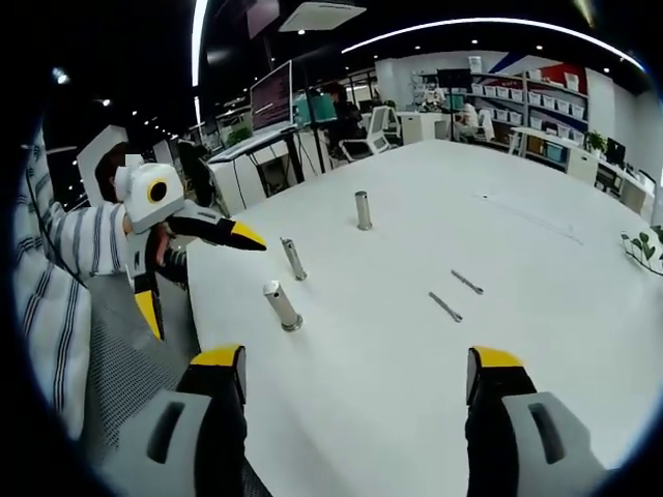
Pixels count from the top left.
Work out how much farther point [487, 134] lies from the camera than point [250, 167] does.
4.3 ft

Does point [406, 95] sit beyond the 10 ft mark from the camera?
Yes

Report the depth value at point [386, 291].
0.9 ft

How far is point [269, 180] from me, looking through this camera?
7.2 ft

